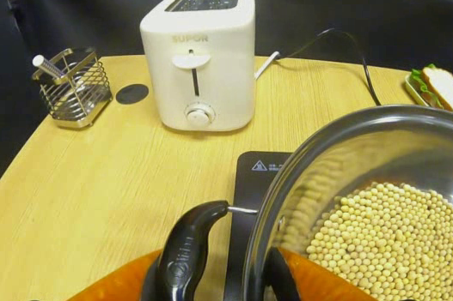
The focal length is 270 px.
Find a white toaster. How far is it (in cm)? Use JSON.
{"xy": [199, 26], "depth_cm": 22.8}
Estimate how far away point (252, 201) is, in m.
0.211
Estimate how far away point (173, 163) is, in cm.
29.3
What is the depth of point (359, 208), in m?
0.186
